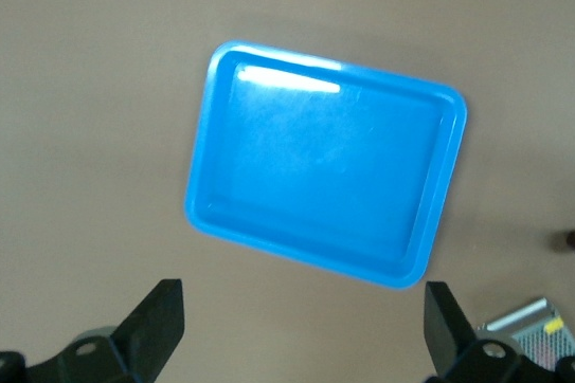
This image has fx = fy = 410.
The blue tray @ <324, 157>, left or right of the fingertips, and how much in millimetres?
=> right: 3 millimetres
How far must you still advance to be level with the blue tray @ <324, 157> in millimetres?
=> 393 millimetres
